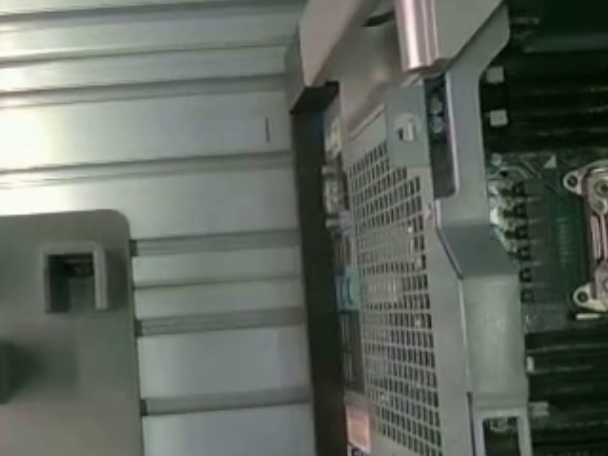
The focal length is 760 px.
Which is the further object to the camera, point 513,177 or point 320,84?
point 513,177

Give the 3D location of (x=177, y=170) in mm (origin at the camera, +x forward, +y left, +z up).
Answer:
(376, 63, 29)

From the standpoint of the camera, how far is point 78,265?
13.19 inches

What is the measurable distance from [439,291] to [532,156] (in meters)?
0.179

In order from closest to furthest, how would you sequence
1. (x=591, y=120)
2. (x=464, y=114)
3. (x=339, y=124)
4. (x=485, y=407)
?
1. (x=485, y=407)
2. (x=464, y=114)
3. (x=339, y=124)
4. (x=591, y=120)

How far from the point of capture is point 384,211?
0.285 meters

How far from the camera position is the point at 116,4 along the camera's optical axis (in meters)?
0.380

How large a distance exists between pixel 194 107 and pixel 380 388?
0.170m

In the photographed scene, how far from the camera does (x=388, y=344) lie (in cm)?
28.8

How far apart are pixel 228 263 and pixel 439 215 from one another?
0.532 ft

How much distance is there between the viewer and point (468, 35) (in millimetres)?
229

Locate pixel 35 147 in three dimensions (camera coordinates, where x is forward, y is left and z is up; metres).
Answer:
(0.365, 0.134, 0.041)

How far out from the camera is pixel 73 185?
366 mm

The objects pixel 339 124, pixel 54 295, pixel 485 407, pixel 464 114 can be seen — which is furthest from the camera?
pixel 339 124

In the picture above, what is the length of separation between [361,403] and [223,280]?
0.308 ft

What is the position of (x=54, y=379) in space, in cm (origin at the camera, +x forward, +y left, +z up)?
(34.8, 12.0, -7.3)

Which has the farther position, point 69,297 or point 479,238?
point 69,297

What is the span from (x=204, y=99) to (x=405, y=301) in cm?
16.9

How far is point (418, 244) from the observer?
0.821 ft

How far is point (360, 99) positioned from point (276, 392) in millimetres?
150

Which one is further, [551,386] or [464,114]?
[551,386]

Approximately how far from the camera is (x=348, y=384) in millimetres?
353

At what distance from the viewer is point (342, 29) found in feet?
0.888
